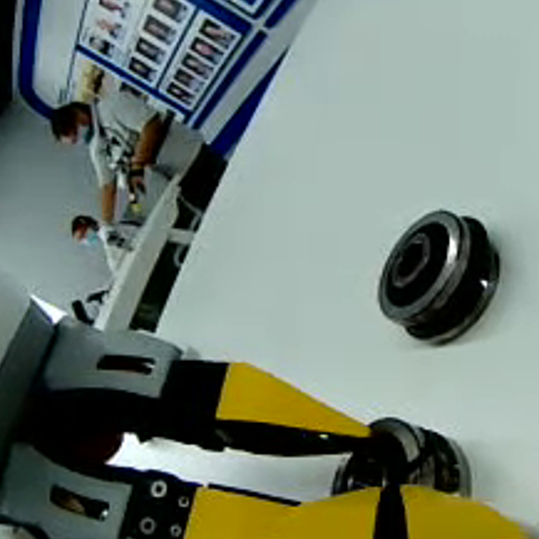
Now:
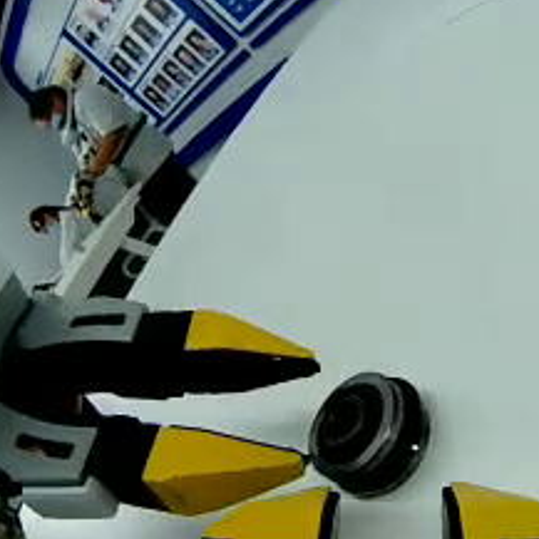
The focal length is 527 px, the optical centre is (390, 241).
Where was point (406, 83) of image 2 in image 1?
[422, 0]
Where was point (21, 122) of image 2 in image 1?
[48, 142]
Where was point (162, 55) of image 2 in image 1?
[180, 51]
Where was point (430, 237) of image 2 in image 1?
[467, 107]
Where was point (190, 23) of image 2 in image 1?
[201, 14]
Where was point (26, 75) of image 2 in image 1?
[46, 95]
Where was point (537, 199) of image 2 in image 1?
out of view
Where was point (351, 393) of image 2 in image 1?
[411, 240]
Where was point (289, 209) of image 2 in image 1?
[328, 135]
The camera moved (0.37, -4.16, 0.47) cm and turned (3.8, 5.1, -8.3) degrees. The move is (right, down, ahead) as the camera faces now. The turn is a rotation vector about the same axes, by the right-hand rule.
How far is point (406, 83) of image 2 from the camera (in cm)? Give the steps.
Same point in image 1: (422, 0)
Lens distortion: too large to triangulate
Depth by eye ~ 41.6 cm
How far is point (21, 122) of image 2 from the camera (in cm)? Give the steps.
Same point in image 1: (48, 142)
Lens distortion: too large to triangulate
Depth by eye ~ 370.9 cm
